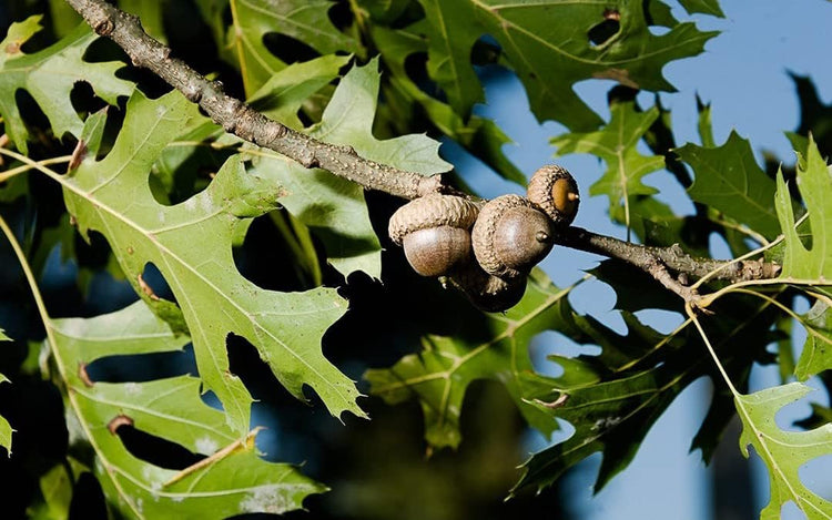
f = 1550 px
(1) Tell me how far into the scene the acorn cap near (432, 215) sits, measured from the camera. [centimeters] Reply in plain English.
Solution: Looking through the camera, the acorn cap near (432, 215) is about 27.7 centimeters away.
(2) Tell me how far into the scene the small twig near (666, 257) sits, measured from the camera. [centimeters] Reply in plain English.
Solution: Looking through the camera, the small twig near (666, 257) is about 29.3 centimeters away.
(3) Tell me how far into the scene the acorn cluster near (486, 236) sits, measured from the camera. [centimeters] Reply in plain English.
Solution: Looking through the camera, the acorn cluster near (486, 236) is about 28.1 centimeters away.
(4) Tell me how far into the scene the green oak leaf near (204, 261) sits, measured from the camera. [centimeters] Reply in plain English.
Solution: Looking through the camera, the green oak leaf near (204, 261) is about 30.7 centimeters away.
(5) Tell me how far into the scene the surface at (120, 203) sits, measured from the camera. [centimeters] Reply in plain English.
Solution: Looking through the camera, the surface at (120, 203) is about 32.3 centimeters away.
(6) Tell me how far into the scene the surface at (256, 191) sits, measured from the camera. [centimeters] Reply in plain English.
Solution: Looking through the camera, the surface at (256, 191) is about 28.9 centimeters away.
